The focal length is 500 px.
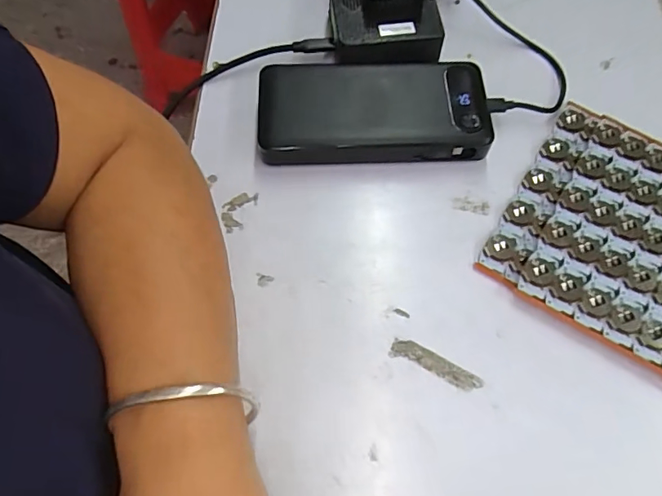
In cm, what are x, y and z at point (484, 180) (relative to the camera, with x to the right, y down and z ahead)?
(10.6, -4.6, 34.4)

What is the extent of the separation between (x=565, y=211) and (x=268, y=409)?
8.84 inches

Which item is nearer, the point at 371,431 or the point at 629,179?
the point at 371,431

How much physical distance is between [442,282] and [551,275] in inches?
2.63

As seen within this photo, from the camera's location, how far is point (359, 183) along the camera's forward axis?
0.34 metres

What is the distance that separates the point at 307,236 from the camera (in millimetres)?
326

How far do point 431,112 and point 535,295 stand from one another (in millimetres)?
138

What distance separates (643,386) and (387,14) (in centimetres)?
29.4

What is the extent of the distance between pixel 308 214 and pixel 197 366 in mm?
134

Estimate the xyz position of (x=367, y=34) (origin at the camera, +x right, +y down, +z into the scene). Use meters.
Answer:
(0.027, -0.155, 0.366)

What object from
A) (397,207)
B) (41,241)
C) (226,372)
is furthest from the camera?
(397,207)

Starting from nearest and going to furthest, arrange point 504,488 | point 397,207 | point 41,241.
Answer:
point 504,488
point 41,241
point 397,207

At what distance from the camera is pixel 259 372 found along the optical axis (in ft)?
0.95

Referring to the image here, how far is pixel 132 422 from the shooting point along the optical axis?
8.83 inches

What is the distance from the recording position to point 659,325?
0.962ft

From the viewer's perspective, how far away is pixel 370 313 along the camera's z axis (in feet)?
1.00

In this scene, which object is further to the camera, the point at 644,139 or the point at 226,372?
the point at 644,139

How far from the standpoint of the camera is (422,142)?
33.2 cm

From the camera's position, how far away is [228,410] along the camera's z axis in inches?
9.18

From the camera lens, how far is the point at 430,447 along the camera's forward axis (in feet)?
0.90

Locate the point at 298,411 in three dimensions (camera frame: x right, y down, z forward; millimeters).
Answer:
(-18, 91, 281)

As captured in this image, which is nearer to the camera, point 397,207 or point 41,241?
point 41,241
